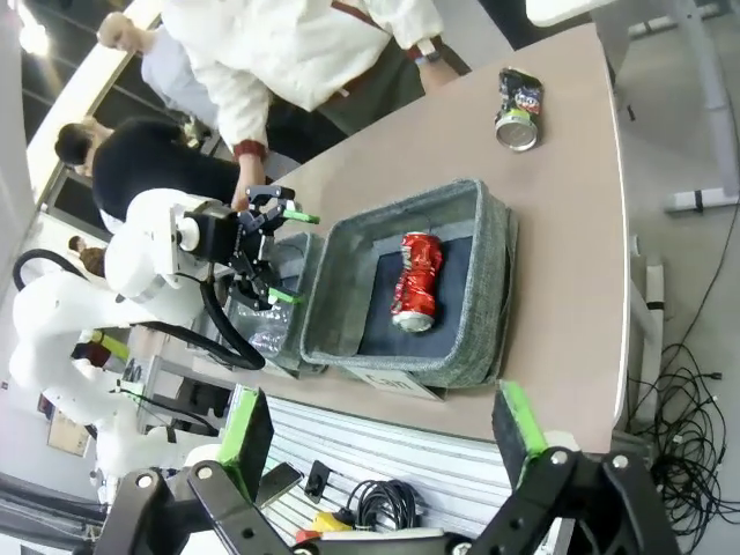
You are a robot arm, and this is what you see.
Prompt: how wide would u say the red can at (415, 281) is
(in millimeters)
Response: 46 millimeters

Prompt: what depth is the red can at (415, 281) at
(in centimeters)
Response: 51.5 centimeters

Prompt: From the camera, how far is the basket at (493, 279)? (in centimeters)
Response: 42.0 centimeters

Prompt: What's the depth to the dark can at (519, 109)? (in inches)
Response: 19.7 inches

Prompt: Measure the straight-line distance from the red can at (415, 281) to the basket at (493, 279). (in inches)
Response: 4.7 inches

